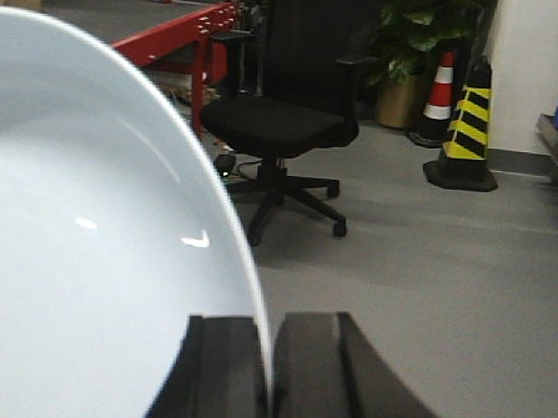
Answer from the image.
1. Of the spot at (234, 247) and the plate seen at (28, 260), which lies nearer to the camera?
I'd say the spot at (234, 247).
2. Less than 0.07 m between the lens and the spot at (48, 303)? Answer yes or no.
No.
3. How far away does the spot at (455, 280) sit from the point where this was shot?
Estimated at 2.18 m.
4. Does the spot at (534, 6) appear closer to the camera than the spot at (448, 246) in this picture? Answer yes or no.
No.
